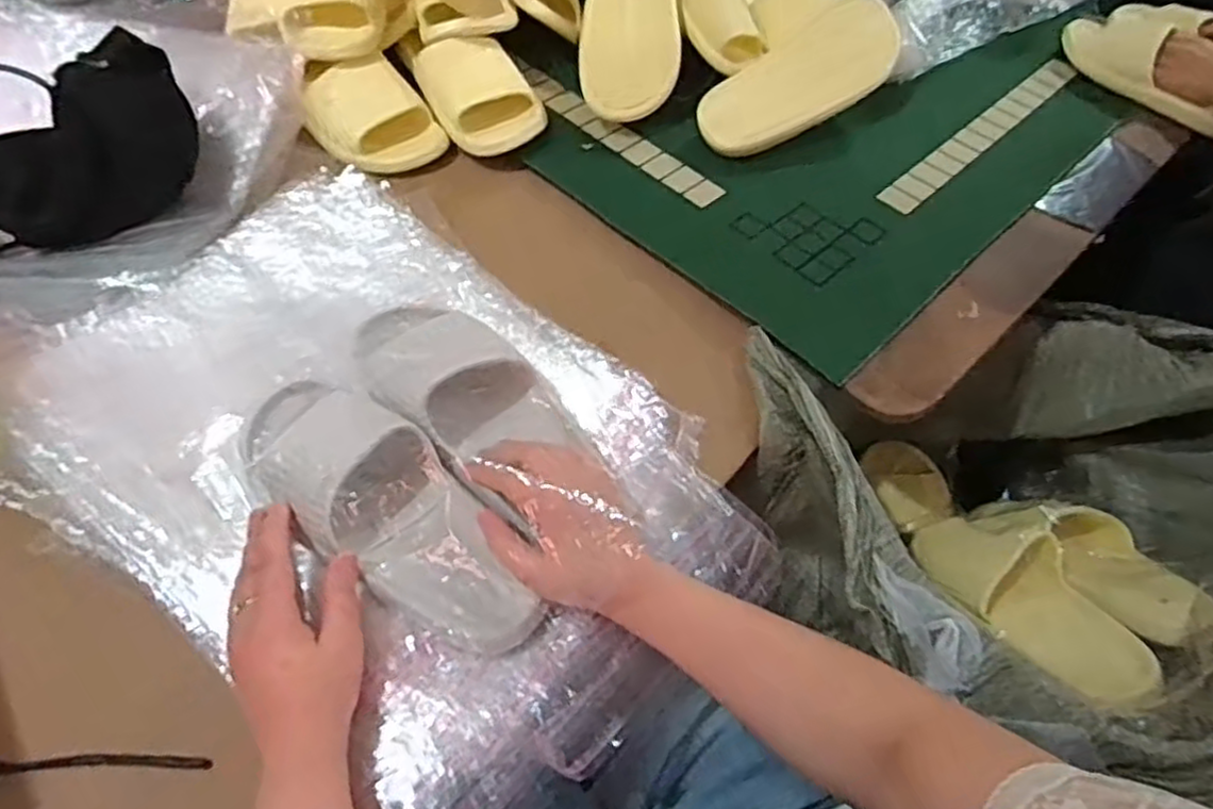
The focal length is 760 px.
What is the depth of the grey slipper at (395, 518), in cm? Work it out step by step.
Edge pixels: (274, 393), (517, 646)
Real span across the line of sight ≈ 23.9 cm
Apparent span = sqrt((517 - 274)^2 + (646 - 393)^2) = 351 px
Depth = focal length * real span / apparent span = 760 * 23.9 / 351 = 51.7 cm
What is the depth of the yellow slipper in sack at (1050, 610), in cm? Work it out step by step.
Edge pixels: (947, 518), (1153, 697)
Real span across the line of sight ≈ 25.1 cm
Apparent span = sqrt((1153 - 947)^2 + (697 - 518)^2) = 273 px
Depth = focal length * real span / apparent span = 760 * 25.1 / 273 = 69.9 cm
